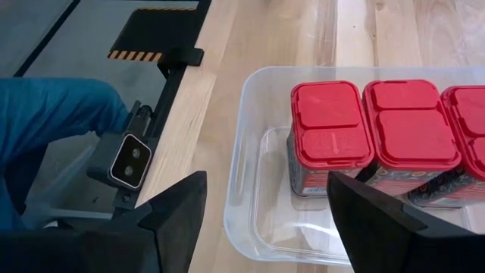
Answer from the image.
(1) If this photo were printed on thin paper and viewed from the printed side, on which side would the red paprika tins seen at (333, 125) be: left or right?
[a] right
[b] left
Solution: [a]
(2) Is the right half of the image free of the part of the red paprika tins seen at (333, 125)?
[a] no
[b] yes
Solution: [a]
